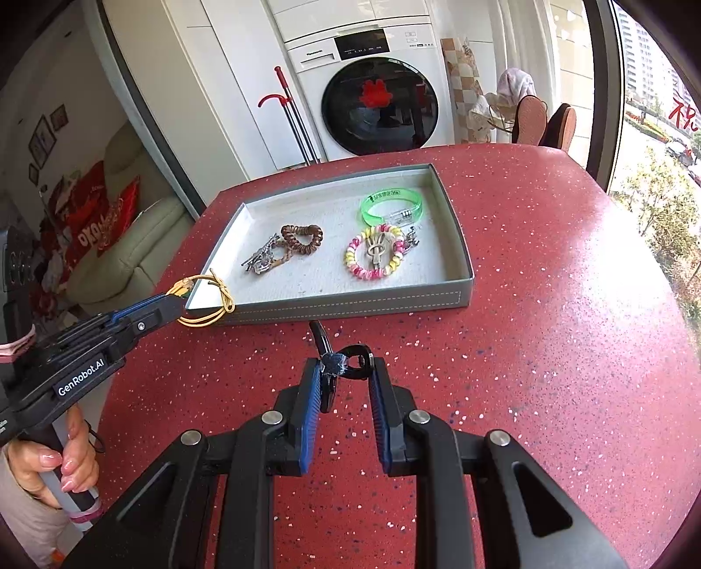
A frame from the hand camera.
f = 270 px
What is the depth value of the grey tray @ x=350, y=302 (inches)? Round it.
9 inches.

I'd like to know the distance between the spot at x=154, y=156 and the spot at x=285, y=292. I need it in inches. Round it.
44 inches.

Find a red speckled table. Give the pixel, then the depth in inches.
x=570, y=306, 7 inches

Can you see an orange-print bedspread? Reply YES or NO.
NO.

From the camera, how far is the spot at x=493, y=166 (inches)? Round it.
14 inches.

